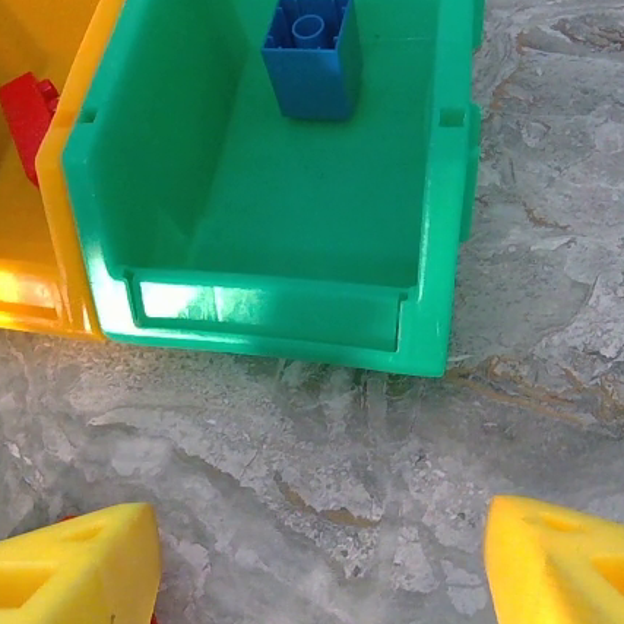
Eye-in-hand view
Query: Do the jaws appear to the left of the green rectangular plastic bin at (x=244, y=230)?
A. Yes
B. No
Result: B
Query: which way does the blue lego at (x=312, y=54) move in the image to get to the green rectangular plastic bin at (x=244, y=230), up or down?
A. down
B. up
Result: A
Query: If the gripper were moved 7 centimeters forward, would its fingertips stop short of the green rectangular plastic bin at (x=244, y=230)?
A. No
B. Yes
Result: B
